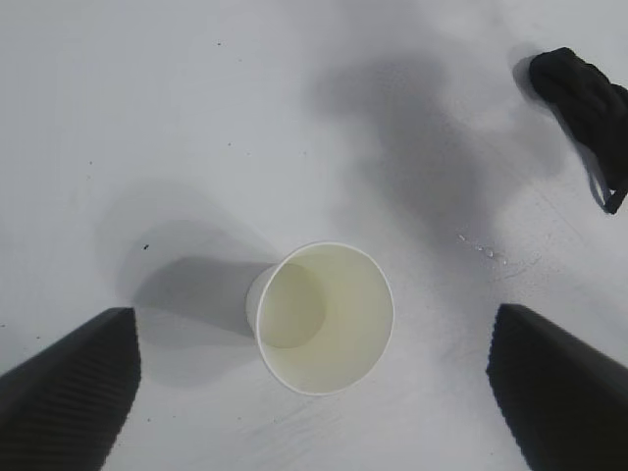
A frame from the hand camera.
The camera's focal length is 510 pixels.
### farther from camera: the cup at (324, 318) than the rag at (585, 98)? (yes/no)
no

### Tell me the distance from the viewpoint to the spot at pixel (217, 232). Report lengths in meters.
about 0.301 meters

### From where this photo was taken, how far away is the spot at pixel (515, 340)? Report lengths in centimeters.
about 11.1 centimeters

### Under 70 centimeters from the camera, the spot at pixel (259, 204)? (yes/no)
yes

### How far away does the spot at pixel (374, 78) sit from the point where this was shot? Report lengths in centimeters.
about 34.5 centimeters

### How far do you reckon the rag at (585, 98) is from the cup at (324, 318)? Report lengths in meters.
about 0.254 meters

